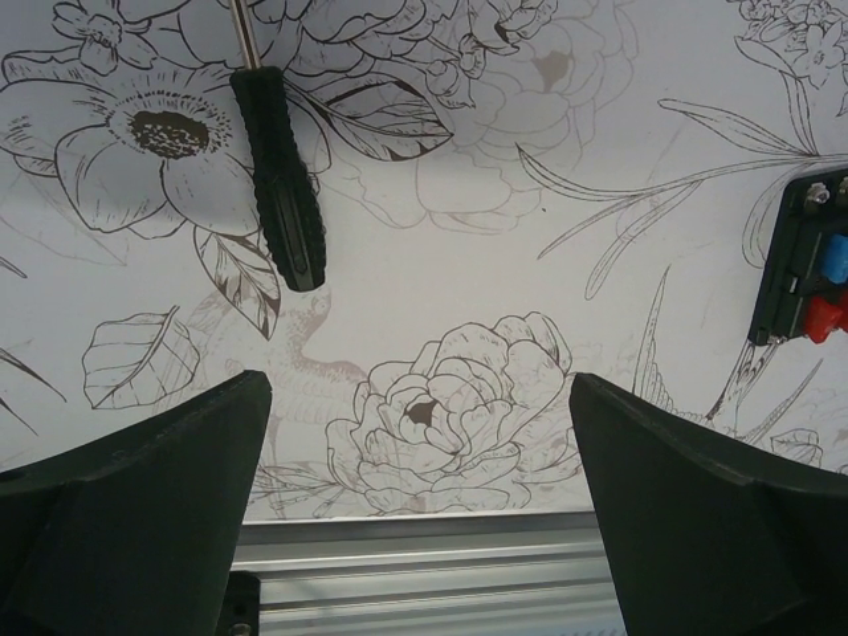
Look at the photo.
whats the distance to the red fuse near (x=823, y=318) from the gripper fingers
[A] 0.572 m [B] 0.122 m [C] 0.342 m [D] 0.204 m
D
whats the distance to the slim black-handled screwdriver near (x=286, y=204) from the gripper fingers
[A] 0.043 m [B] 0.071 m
B
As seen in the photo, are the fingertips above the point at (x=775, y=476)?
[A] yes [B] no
A
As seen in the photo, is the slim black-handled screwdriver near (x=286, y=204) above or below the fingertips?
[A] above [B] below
A
